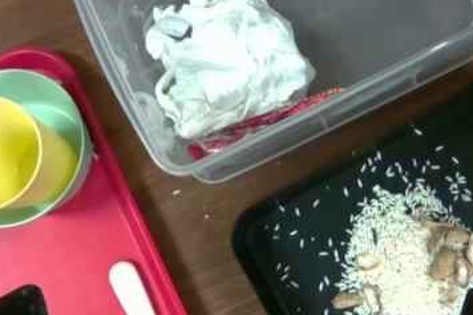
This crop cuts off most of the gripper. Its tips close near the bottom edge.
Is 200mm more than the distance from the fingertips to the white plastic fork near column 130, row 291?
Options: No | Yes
No
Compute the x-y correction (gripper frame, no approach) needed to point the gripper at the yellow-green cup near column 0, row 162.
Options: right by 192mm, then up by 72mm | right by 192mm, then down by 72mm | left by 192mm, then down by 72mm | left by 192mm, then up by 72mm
left by 192mm, then down by 72mm
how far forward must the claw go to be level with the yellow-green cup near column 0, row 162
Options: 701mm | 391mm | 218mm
218mm
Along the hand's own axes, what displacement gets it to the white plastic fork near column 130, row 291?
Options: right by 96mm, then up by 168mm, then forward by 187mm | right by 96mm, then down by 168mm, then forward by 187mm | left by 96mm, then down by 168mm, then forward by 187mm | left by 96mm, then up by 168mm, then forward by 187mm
left by 96mm, then down by 168mm, then forward by 187mm
